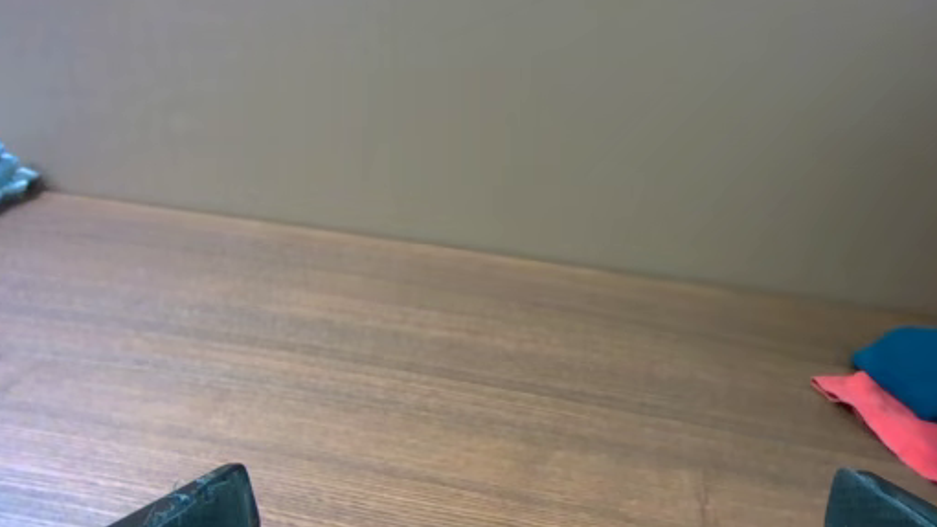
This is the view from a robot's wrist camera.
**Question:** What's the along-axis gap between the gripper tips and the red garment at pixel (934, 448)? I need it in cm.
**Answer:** 24.3 cm

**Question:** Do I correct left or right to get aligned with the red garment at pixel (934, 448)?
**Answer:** right

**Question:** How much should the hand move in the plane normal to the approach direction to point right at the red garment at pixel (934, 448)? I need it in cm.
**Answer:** 25.2 cm right / 19.7 cm down

